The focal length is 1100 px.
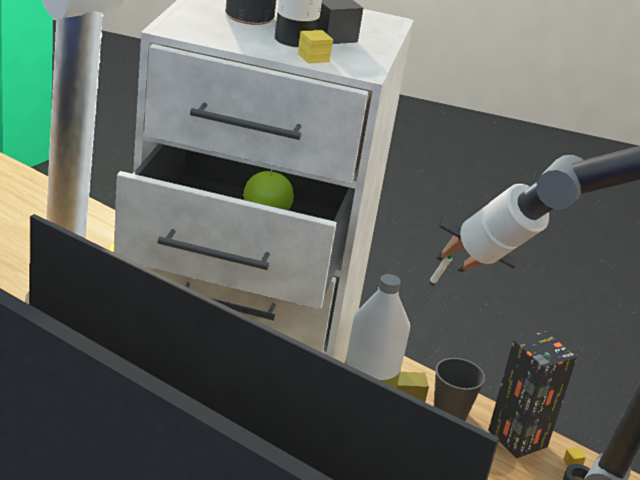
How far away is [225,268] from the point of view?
154.9cm

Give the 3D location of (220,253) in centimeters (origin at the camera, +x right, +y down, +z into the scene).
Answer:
(-13.5, 1.8, 149.9)

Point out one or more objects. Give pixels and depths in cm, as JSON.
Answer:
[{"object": "cup", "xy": [457, 386], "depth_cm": 190.0}, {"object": "cube", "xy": [315, 46], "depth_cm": 150.5}]

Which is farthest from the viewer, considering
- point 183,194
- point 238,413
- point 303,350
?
point 183,194

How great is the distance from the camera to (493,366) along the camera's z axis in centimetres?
311.9

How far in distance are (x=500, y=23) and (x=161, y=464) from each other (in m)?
3.612

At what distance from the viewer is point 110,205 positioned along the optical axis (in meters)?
3.582

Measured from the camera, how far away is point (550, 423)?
5.956ft

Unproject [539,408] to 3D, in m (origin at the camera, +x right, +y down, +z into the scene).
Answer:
(0.353, 0.271, 1.773)

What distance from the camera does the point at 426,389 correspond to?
73.29 inches

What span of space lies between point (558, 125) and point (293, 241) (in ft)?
10.869

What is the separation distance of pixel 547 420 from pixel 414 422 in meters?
0.749

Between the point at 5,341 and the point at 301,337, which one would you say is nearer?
the point at 5,341

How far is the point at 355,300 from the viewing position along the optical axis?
6.213ft

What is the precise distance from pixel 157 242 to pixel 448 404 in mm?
611

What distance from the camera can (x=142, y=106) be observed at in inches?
62.34

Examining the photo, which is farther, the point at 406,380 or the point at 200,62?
the point at 406,380

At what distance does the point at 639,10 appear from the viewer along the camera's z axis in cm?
431.5
